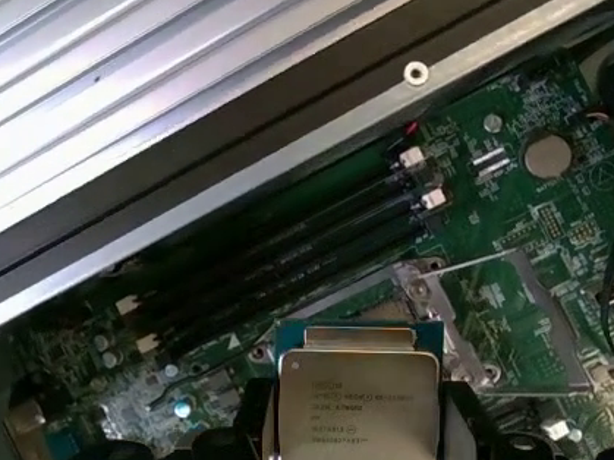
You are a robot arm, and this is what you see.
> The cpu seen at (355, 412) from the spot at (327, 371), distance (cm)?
Around 1.2cm, point to point.
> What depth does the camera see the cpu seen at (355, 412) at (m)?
The depth is 0.136m.
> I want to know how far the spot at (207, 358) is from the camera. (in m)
That's 0.283m.
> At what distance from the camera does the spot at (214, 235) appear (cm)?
Maybe 27.9cm.
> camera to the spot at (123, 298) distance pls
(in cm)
Maybe 28.7cm.
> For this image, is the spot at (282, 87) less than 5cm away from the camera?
no
